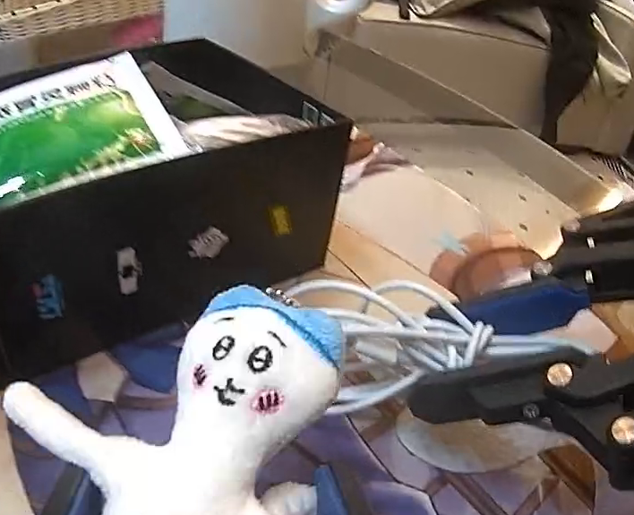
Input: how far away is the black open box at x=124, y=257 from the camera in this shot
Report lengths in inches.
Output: 6.9
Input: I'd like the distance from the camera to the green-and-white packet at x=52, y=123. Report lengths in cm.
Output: 17.2
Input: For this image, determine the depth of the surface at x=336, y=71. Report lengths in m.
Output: 0.525
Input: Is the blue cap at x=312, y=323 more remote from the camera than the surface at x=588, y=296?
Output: no
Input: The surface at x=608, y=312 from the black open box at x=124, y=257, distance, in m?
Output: 0.246
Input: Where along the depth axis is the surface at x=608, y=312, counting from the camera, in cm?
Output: 27.1
